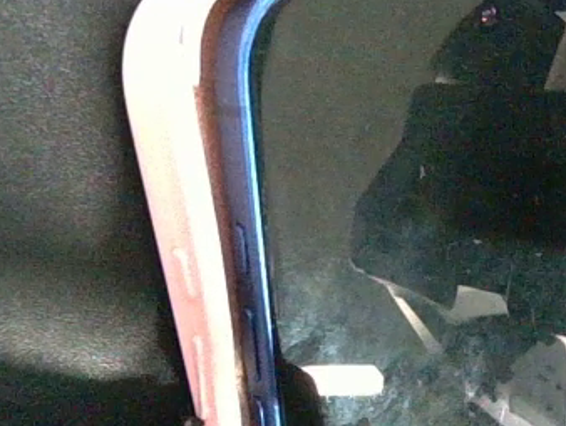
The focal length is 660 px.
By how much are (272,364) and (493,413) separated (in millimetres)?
60

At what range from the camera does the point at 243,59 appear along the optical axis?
0.09 meters

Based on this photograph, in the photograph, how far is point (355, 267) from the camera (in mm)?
103

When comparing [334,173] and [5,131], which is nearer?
[5,131]

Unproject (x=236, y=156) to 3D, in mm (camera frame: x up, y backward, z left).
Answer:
(8, -90, 6)

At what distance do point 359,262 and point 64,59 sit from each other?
0.05 metres

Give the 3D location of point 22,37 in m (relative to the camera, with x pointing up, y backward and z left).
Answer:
(0.019, -0.071, 0.028)

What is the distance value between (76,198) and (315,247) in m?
0.04

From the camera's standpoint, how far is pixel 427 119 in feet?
0.35

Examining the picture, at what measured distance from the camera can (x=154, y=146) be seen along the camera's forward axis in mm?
84

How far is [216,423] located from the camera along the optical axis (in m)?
0.10

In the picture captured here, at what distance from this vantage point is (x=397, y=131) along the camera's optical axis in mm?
104

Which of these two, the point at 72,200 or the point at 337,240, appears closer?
the point at 72,200

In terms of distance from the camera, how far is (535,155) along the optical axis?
0.12 meters

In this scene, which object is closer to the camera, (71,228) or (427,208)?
(71,228)

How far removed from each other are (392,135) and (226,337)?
4.0 cm

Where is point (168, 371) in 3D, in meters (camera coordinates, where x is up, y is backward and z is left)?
(-0.022, -0.091, 0.016)

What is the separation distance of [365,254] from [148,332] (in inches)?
1.43

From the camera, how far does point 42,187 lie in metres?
0.07

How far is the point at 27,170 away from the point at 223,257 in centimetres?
3.2

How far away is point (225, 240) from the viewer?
0.10 meters
